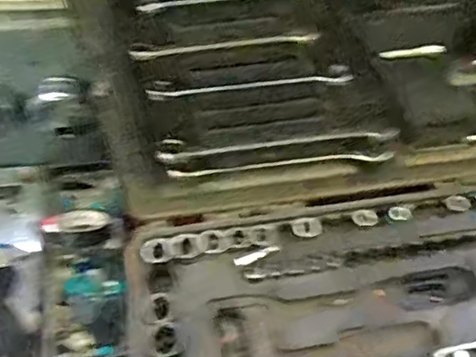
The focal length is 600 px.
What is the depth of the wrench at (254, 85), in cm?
54.3
